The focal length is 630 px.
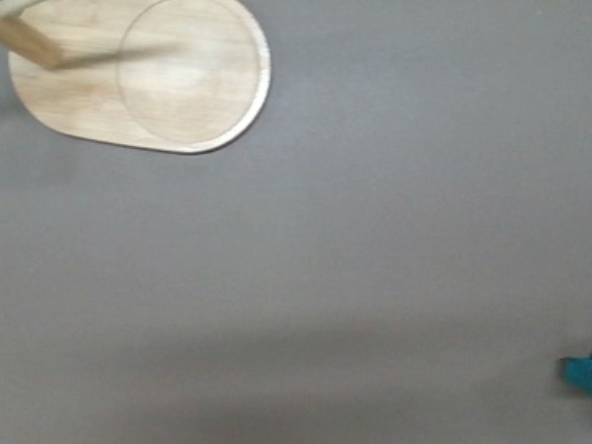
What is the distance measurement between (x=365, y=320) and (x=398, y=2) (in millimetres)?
266

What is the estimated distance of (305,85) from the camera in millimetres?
537

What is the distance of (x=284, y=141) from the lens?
53.9 cm

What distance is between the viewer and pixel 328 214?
1.779ft

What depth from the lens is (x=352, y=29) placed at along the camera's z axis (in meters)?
0.536

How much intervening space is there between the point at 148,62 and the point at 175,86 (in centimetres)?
3.0

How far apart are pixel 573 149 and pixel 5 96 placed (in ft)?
1.584

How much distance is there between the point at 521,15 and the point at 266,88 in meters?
0.216

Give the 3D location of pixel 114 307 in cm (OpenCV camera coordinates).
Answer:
(-16.1, 7.5, 54.3)

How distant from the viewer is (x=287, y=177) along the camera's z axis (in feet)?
1.773

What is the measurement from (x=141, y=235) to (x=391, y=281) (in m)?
0.220

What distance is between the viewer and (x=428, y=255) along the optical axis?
0.545 metres

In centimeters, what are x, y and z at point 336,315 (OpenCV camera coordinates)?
(3.5, 8.2, 54.6)

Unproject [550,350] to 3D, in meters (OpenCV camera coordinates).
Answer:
(0.221, 0.113, 0.551)

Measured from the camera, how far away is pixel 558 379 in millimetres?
553

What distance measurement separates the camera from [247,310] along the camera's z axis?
0.545 m

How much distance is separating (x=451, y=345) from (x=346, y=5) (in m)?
0.301

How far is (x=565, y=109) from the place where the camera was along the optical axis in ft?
1.777
